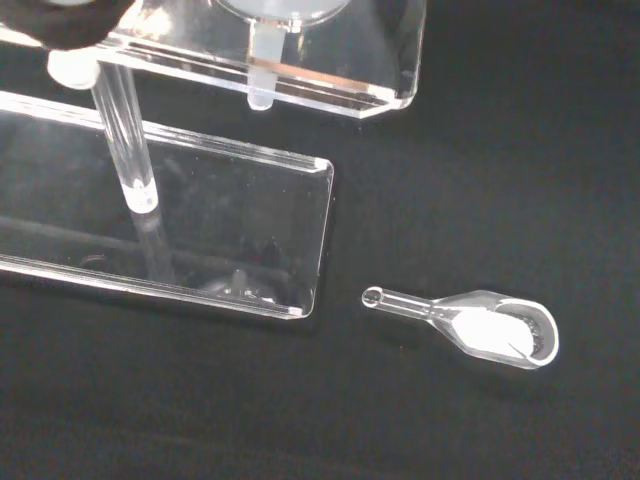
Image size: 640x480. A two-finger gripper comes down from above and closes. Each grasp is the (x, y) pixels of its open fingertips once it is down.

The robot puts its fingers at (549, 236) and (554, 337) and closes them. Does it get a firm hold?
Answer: No

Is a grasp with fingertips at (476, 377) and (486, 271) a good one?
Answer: Yes

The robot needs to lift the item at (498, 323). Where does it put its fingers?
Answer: [[483, 263], [484, 387]]

